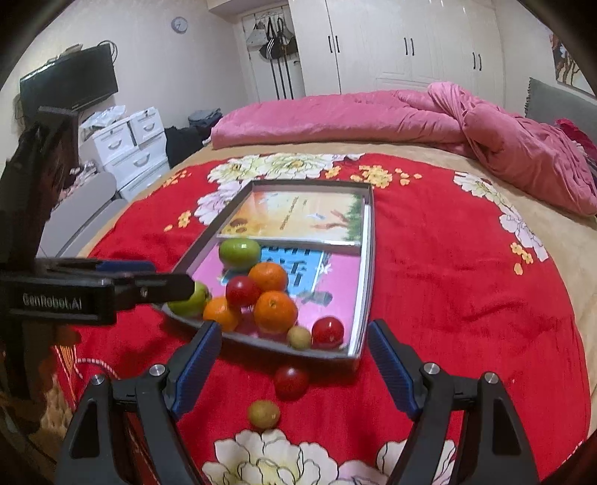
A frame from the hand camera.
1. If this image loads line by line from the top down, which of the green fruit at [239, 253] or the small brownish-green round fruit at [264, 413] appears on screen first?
the green fruit
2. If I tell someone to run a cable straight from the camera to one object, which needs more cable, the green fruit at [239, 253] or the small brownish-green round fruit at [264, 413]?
the green fruit
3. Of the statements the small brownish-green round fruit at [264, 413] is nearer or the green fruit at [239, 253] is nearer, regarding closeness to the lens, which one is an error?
the green fruit is nearer
